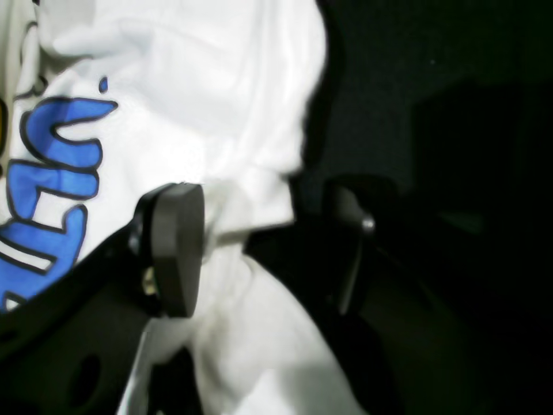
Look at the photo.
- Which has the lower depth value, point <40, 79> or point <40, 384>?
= point <40, 384>
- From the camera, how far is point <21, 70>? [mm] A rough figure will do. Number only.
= 181
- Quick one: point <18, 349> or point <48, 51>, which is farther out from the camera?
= point <48, 51>
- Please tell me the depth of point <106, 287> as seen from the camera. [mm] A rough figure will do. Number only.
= 66
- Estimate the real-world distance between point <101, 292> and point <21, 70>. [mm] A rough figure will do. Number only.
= 194
